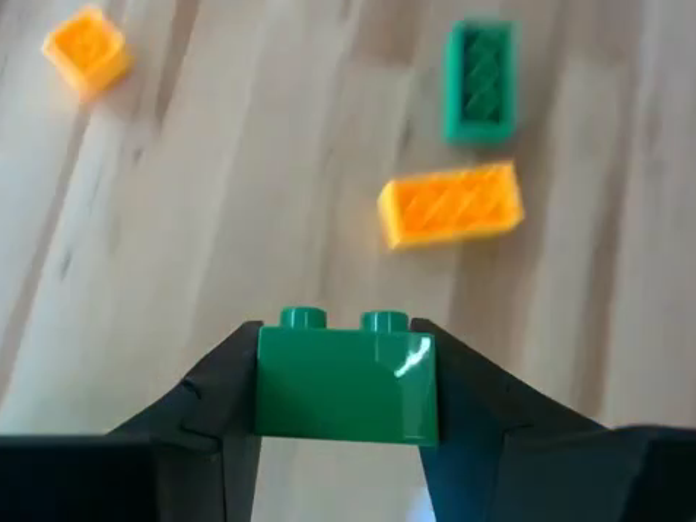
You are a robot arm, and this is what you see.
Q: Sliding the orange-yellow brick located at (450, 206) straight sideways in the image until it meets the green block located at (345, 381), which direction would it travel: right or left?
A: left
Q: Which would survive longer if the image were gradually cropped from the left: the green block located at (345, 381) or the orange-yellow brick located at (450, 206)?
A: the orange-yellow brick
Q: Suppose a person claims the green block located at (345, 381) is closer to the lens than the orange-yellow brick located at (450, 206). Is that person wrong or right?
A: right
